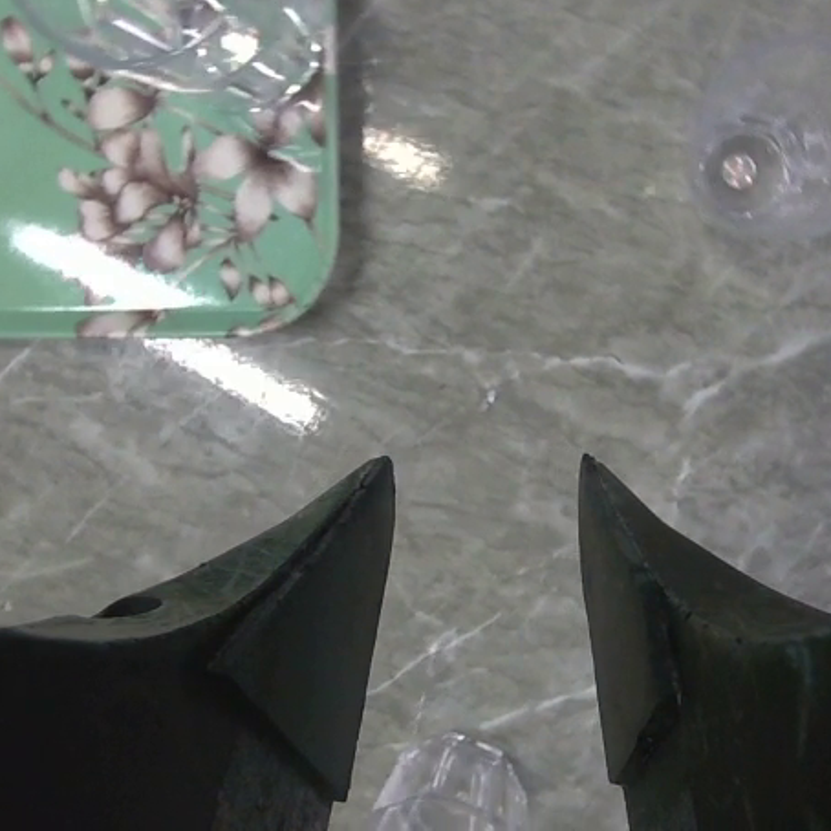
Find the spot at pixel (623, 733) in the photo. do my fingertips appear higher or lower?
higher

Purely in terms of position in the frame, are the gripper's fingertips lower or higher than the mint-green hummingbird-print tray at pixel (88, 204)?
lower

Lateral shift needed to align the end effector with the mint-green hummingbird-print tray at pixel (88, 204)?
left 18.3 centimeters

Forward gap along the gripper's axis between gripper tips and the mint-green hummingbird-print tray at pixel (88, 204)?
18.4 centimeters

